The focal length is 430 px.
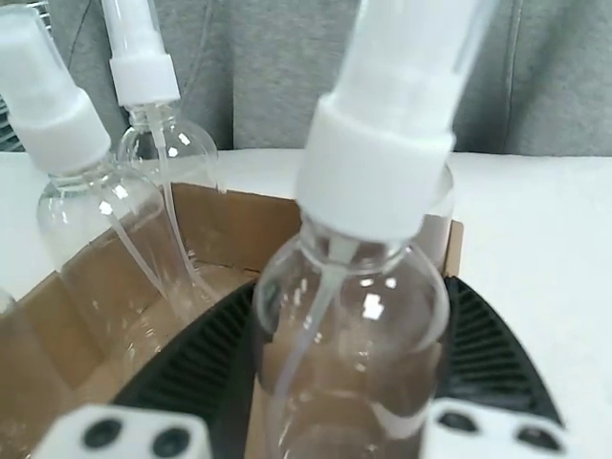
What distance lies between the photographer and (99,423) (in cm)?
7.3

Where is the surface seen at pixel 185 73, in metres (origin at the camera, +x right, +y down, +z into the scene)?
(-0.101, -0.123, 0.339)

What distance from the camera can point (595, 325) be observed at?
203mm

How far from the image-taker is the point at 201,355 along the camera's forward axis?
97 millimetres

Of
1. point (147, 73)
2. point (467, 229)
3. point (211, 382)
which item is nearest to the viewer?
point (211, 382)

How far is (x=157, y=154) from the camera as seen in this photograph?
0.607 feet

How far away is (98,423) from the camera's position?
0.241 ft

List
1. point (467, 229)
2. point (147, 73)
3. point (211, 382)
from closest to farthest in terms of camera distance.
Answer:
point (211, 382) < point (147, 73) < point (467, 229)

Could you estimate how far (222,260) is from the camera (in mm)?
248

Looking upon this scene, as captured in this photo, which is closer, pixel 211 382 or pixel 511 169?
pixel 211 382

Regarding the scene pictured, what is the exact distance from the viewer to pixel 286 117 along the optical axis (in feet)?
1.080

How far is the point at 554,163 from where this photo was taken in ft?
1.055

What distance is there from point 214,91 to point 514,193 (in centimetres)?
23.7

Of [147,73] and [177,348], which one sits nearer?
[177,348]

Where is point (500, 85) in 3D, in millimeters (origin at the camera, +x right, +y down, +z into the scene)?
(137, -106, 319)

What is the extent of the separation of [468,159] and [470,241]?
105 millimetres

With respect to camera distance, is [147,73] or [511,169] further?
[511,169]

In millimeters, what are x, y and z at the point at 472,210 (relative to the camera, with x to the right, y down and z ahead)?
(104, -12, 284)

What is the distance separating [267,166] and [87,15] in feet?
0.659

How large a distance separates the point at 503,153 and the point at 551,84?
57mm

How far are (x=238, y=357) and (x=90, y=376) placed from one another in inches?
5.25

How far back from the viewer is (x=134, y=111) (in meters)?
0.170

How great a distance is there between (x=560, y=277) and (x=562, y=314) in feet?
0.090
